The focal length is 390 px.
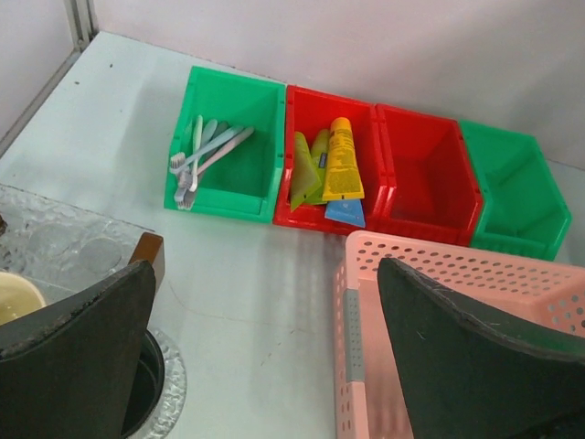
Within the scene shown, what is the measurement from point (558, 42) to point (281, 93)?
39.2 centimetres

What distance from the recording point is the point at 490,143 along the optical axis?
1.894 ft

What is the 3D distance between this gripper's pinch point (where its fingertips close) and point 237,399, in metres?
0.261

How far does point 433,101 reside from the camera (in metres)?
0.650

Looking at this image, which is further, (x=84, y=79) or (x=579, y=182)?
(x=579, y=182)

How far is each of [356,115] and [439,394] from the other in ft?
1.535

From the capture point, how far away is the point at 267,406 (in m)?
0.363

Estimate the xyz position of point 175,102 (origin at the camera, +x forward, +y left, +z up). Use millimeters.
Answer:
(547, 167, 165)

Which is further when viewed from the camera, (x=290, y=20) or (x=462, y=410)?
(x=290, y=20)

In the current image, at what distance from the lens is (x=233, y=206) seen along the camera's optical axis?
1.422ft

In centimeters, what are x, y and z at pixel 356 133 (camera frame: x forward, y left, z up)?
(53.6, -8.6, 11.5)

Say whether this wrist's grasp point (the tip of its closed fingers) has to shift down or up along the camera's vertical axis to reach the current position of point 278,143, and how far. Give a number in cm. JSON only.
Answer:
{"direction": "up", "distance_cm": 10.5}

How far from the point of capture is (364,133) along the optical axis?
1.696ft

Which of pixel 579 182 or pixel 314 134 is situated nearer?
pixel 314 134

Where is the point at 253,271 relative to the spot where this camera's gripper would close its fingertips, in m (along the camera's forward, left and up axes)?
(0.287, 0.033, -0.038)

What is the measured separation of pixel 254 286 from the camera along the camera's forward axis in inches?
16.77

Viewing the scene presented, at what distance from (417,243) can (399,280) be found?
297 millimetres

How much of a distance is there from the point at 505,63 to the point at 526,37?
42mm

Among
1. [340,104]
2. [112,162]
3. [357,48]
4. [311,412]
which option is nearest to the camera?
[311,412]

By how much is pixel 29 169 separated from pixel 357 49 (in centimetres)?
47.4

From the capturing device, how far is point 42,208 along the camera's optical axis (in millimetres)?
341

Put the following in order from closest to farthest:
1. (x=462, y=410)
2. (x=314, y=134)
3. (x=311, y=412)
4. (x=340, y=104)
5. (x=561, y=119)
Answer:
(x=462, y=410) < (x=311, y=412) < (x=340, y=104) < (x=314, y=134) < (x=561, y=119)

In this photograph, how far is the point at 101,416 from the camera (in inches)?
3.94

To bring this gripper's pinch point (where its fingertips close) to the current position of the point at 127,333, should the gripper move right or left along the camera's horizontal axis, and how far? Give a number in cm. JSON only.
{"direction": "left", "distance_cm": 4.0}

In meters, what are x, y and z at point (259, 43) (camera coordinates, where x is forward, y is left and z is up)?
(0.601, 0.052, 0.271)

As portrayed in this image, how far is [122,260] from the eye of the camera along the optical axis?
333 millimetres

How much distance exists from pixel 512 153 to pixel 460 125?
10.4 cm
